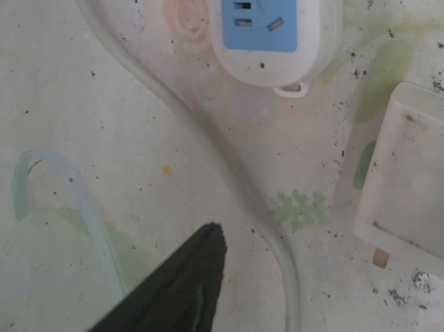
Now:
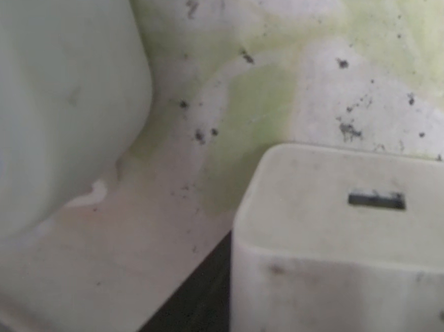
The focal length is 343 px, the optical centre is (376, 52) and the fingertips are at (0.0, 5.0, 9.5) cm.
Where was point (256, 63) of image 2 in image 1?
[394, 37]
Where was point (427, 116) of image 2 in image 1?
out of view
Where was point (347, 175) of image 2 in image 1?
[443, 102]
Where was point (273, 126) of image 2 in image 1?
[396, 75]
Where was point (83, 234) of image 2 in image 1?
[282, 119]
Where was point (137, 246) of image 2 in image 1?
[306, 134]
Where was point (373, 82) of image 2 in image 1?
out of view
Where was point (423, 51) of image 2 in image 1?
out of view
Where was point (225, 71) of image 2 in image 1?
[378, 39]
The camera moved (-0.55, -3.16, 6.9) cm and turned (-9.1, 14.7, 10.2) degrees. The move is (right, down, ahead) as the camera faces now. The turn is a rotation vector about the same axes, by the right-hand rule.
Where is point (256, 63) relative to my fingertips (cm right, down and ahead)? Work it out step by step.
Same point in image 1: (394, 37)
Lens distortion: small
With the camera's turn undone = (394, 37) rotated by (9.1, -14.7, -10.2) degrees = (297, -14)
Parallax in y = -14 − 63 = -77 px
Pixels from centre = -14 − 52 = -66 px
Depth = (focal length × move down − pixels from centre × move ahead) / parallax = (343 × (-3.16) − (-66) × 6.9) / (-77) = (-1083.88 − (-455.4)) / (-77) = -628.48 / (-77) = 8.2 cm
Right of the camera = (x − centre x) × depth / focal length = (256 − 376) × 8.2 / 343 = -2.9 cm
Down from the camera = (y − centre y) × depth / focal length = (63 − 52) × 8.2 / 343 = 0.3 cm
From the fingertips = (right, down, depth) − fingertips = (-2.9, 0.3, 8.2) − (0.0, 5.0, 9.5) = (-2.9, -4.7, -1.3) cm
Between the fingers? no
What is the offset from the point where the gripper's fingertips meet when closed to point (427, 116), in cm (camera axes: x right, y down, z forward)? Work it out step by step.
Same point in image 1: out of view, so can't triangulate
Depth by eye ≈ 8.9 cm
Right of the camera = (x − centre x) × depth / focal length = (427 − 376) × 8.9 / 343 = 1.3 cm
Down from the camera = (y − centre y) × depth / focal length = (116 − 52) × 8.9 / 343 = 1.7 cm
From the fingertips = (right, down, depth) − fingertips = (1.3, 1.7, 8.9) − (0.0, 5.0, 9.5) = (1.3, -3.3, -0.6) cm
Between the fingers? no
